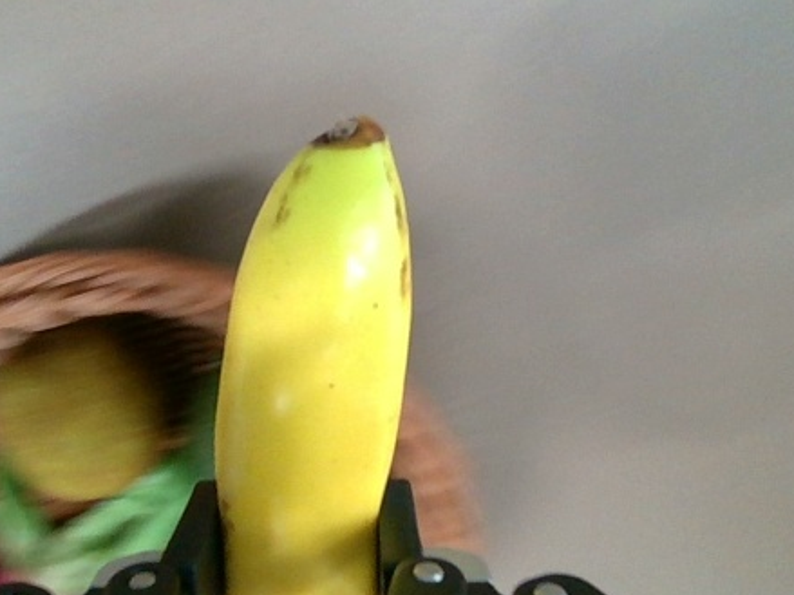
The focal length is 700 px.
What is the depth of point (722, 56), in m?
0.259
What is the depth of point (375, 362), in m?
0.129
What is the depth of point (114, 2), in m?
0.250
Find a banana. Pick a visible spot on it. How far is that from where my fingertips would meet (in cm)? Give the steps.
Where the fingertips would meet: pixel (302, 516), depth ≈ 16.4 cm
Banana: pixel (321, 299), depth ≈ 12.4 cm
Forward = object depth − fingertip depth = 12.4 − 16.4 = -4.0 cm
Right of the fingertips ≈ 0.6 cm
Down from the fingertips ≈ -5.3 cm
Straight-line distance = √(forward² + right² + down²) = √((-4.0)² + 0.6² + (-5.3)²) = 6.7 cm
